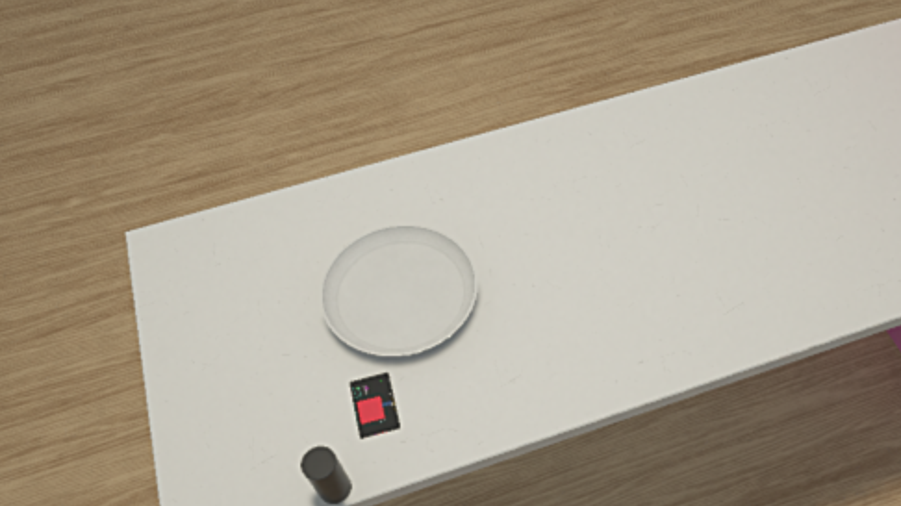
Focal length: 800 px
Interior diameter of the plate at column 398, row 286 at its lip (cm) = 21
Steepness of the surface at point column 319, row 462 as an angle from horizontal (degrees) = 0
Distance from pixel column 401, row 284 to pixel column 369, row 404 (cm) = 19
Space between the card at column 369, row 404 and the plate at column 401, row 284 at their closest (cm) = 2
